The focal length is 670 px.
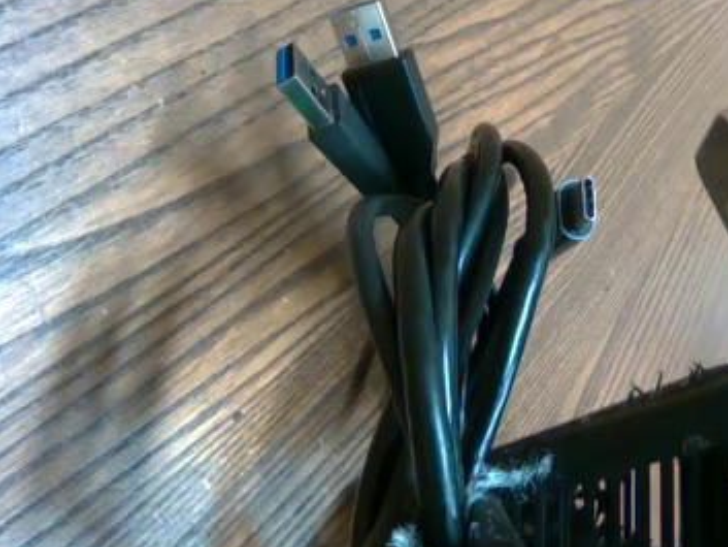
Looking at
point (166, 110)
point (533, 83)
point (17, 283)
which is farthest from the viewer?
point (533, 83)

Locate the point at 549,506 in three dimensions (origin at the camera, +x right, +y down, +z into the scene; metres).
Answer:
(0.036, 0.045, 0.126)

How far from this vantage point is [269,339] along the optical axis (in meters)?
0.18

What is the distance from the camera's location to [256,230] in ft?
0.58

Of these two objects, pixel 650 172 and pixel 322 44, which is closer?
pixel 322 44

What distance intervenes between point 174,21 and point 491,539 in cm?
13.6

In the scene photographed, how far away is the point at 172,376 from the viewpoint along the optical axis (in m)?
0.16

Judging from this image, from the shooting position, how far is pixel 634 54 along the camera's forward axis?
344 mm

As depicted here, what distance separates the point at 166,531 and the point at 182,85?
10.2 cm

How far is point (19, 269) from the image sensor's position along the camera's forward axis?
0.14m

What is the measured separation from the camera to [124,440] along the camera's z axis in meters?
0.15

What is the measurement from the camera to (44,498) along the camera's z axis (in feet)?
0.46

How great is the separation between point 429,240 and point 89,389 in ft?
0.28

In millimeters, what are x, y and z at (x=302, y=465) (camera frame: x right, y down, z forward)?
(-16, 52, 185)

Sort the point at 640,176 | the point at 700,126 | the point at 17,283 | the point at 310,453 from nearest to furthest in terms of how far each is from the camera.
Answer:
the point at 17,283 → the point at 310,453 → the point at 640,176 → the point at 700,126

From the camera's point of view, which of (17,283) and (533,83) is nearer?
(17,283)

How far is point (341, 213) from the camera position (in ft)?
0.64

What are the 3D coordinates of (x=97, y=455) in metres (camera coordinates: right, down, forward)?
(-0.054, 0.038, 0.147)

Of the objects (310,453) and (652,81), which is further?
(652,81)

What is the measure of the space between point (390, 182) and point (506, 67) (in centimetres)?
12.8

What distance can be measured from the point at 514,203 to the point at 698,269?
8.75 inches

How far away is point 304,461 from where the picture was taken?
0.18m
